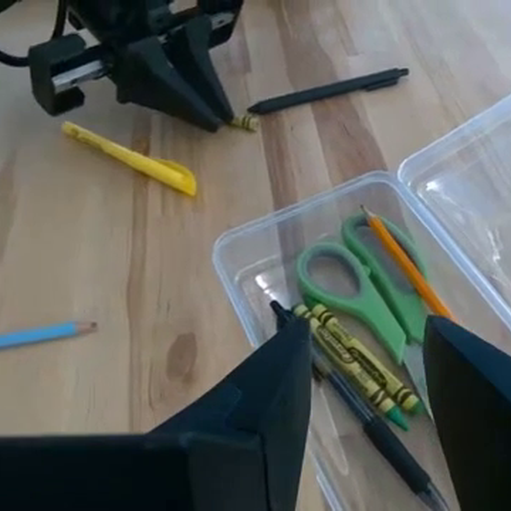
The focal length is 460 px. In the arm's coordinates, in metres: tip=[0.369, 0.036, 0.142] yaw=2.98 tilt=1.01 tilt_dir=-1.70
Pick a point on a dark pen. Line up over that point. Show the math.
Dark pen: at (378, 432)
Where the gripper would land: (359, 478)
Gap right in the image ≈ 0.010 m
Gap up in the image ≈ 0.020 m
Image right, in the arm's axes = (cos(yaw), sin(yaw)) = (cos(2.98), sin(2.98)) = (-0.987, 0.161)
Image up, in the arm's axes = (-sin(yaw), cos(yaw)) = (-0.161, -0.987)
Move = gap right · image right + gap up · image up = 0.010 · (-0.987, 0.161) + 0.020 · (-0.161, -0.987) = (-0.013, -0.018) m
Goal = tip + move = (0.369, 0.036) + (-0.013, -0.018) = (0.356, 0.018) m
Length of the move = √((-0.013)² + (-0.018)²) = 0.022 m
Lined up to begin with (within 0.02 m)? 0.022 ≥ 0.02, so no
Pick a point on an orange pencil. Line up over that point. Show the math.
Orange pencil: at (375, 222)
Where the gripper would land: (359, 478)
Gap right in the image ≈ 0.017 m
Gap up in the image ≈ 0.155 m
Image right, in the arm's axes = (cos(yaw), sin(yaw)) = (cos(2.98), sin(2.98)) = (-0.987, 0.161)
Image up, in the arm's axes = (-sin(yaw), cos(yaw)) = (-0.161, -0.987)
Move = gap right · image right + gap up · image up = 0.017 · (-0.987, 0.161) + 0.155 · (-0.161, -0.987) = (-0.042, -0.150) m
Goal = tip + move = (0.369, 0.036) + (-0.042, -0.150) = (0.327, -0.114) m
Length of the move = √((-0.042)² + (-0.150)²) = 0.156 m
Lined up to begin with (within 0.02 m)? 0.156 ≥ 0.02, so no
